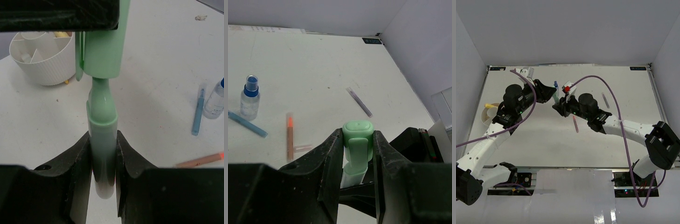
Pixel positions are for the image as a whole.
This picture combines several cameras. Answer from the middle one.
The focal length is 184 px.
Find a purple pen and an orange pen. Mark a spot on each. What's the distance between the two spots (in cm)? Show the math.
Purple pen: at (360, 102), depth ≈ 58.4 cm
Orange pen: at (290, 135), depth ≈ 41.7 cm
Difference in the image plane ≈ 17.7 cm
Depth difference = 58.4 - 41.7 = 16.7 cm
Straight-line distance = √(difference in the image plane² + depth difference²) = √(17.7² + 16.7²) = 24.3 cm
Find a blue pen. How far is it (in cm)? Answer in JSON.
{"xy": [243, 122], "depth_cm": 37.8}
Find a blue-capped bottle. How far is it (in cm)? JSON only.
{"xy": [250, 99], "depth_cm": 33.2}
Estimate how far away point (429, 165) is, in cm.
3.5
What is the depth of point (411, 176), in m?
0.035
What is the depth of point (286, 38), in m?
0.557
